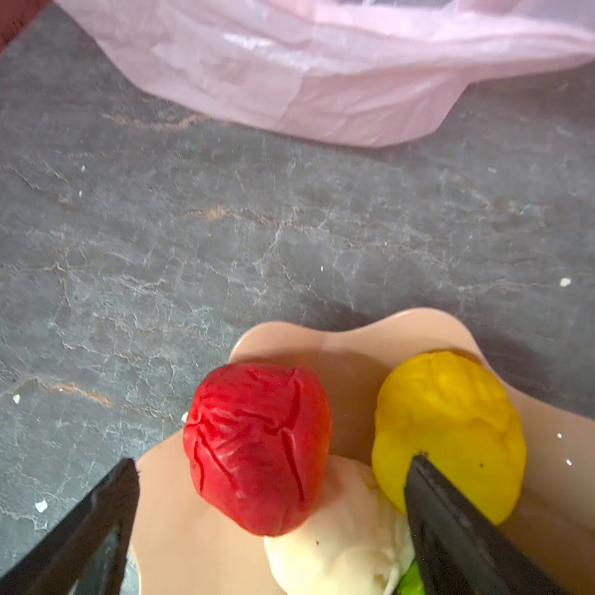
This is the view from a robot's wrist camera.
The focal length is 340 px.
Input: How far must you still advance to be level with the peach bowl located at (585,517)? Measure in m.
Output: 0.029 meters in the pointing direction.
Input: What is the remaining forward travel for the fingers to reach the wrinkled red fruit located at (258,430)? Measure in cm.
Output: About 3.6 centimeters, forward only.
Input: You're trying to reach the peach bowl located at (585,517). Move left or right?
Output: Should be right.
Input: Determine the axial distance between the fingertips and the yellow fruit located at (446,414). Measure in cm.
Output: Approximately 4.2 centimeters.
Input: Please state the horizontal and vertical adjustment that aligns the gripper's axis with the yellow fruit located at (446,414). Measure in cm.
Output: Move the gripper 7.8 centimeters to the right and 2.1 centimeters down.
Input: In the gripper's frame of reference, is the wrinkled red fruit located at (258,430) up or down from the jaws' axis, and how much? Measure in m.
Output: Move the gripper 0.022 meters down.
